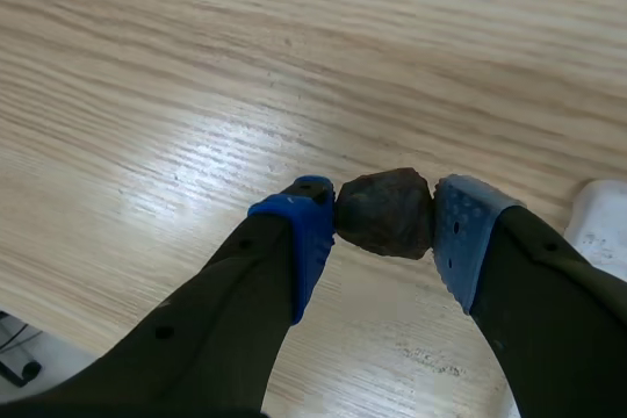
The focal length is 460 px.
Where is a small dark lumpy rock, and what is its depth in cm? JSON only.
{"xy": [383, 208], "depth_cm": 13.2}
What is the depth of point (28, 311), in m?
0.275
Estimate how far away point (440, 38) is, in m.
0.127
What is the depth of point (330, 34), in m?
0.139
